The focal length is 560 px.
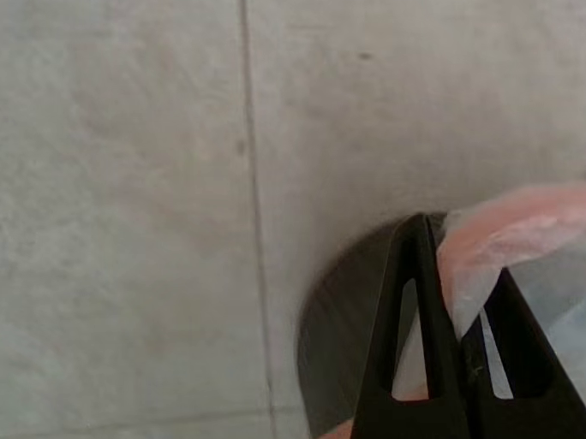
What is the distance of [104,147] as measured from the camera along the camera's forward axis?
0.390 meters

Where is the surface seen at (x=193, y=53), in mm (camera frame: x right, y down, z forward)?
(-61, -106, 381)

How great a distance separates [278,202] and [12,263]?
17.7 centimetres

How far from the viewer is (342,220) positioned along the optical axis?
39.4cm

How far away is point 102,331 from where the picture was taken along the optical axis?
0.408 meters

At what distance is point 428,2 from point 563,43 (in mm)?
99

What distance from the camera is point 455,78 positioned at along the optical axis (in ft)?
1.234

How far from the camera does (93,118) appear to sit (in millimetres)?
387

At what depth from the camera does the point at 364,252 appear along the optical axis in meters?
0.399

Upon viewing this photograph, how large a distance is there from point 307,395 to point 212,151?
0.625 ft

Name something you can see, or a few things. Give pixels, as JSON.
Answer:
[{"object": "black bin", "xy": [332, 327]}]

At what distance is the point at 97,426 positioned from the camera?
420 mm

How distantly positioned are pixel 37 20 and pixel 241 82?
0.125 m

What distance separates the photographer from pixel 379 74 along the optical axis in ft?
1.239

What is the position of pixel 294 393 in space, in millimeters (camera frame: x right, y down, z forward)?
(1, 131, 416)
